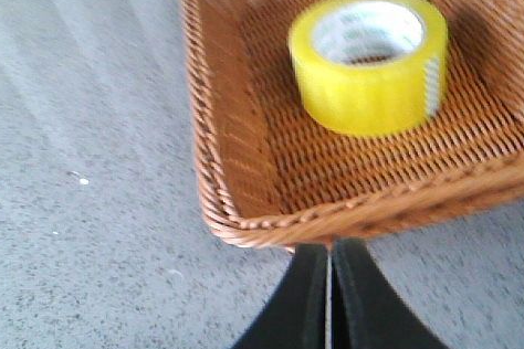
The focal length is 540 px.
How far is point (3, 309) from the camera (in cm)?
32.1
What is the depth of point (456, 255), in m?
0.311
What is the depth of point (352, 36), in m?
0.412
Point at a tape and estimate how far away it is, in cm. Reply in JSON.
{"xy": [368, 49], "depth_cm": 42.4}
